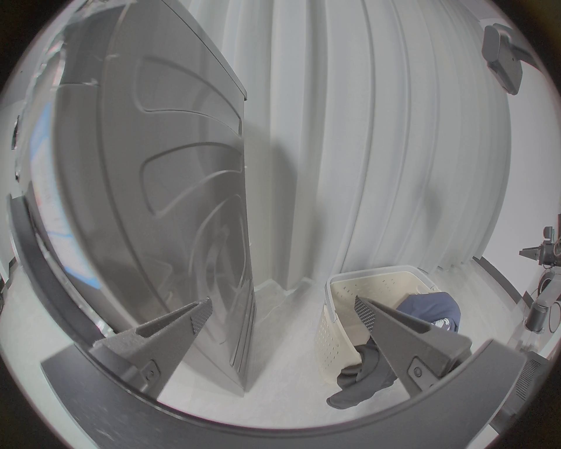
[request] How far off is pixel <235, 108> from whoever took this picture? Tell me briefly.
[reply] I'd say 26.1 centimeters.
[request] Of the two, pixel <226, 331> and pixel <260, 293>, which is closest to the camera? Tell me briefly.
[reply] That's pixel <226, 331>.
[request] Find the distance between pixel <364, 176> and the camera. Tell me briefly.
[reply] Roughly 52.2 centimeters from the viewpoint.
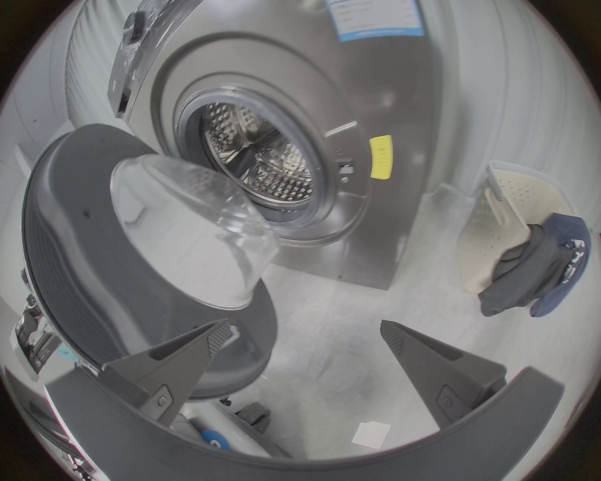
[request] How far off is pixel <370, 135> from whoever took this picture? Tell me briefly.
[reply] I'd say 14.1 centimeters.
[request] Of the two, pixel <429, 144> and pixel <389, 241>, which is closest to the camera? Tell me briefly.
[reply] That's pixel <429, 144>.
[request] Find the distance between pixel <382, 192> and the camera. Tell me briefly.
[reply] Roughly 19.4 centimeters from the viewpoint.
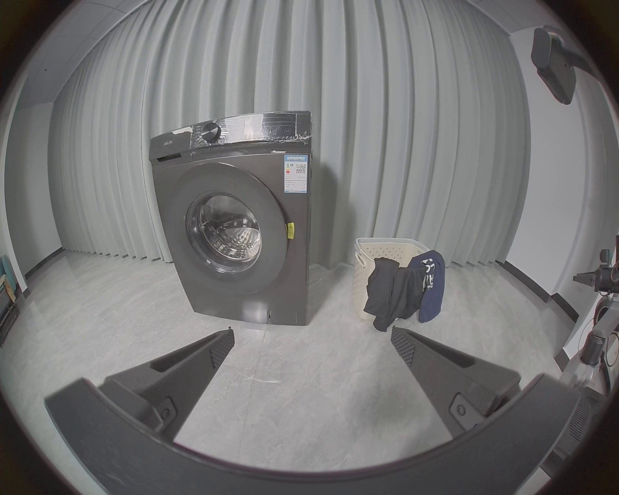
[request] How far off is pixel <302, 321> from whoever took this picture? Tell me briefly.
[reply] I'd say 71.7 centimeters.
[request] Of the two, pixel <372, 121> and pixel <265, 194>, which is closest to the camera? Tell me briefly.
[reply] That's pixel <265, 194>.
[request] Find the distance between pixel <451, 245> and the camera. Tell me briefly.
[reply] Roughly 113.8 centimeters from the viewpoint.
